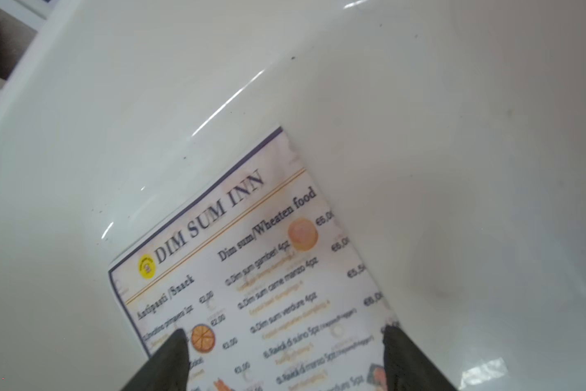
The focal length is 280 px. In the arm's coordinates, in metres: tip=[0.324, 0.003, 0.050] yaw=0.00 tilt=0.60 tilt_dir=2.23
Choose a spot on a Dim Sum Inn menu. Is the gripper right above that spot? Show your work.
Dim Sum Inn menu: pixel (251, 285)
Going straight down, the gripper lands at: (319, 305)
Offset right in the picture: about -0.035 m
Offset up in the picture: about 0.004 m
Picture right, in the arm's axes = (cos(yaw), sin(yaw)) = (cos(0.00), sin(0.00)) = (1.000, 0.000)
Picture up, in the arm's axes = (-sin(yaw), cos(yaw)) = (0.000, 1.000)
Move = offset right * picture right + offset up * picture up = -0.035 * (1.000, 0.000) + 0.004 * (0.000, 1.000) = (-0.035, 0.004) m
Goal = tip + move = (0.324, 0.003) + (-0.035, 0.004) = (0.289, 0.007) m
Distance to move = sqrt((-0.035)^2 + 0.004^2) = 0.035 m
Lined up (within 0.02 m)? 0.035 >= 0.02, so no
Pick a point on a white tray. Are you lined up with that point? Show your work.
White tray: pixel (465, 115)
Going straight down, the gripper lands at: (319, 305)
Offset right in the picture: about 0.057 m
Offset up in the picture: about 0.075 m
Picture right, in the arm's axes = (cos(yaw), sin(yaw)) = (cos(0.00), sin(0.00)) = (1.000, 0.000)
Picture up, in the arm's axes = (-sin(yaw), cos(yaw)) = (0.000, 1.000)
Move = offset right * picture right + offset up * picture up = 0.057 * (1.000, 0.000) + 0.075 * (0.000, 1.000) = (0.057, 0.075) m
Goal = tip + move = (0.324, 0.003) + (0.057, 0.075) = (0.381, 0.078) m
Distance to move = sqrt(0.057^2 + 0.075^2) = 0.094 m
Lined up (within 0.02 m)? 0.094 >= 0.02, so no
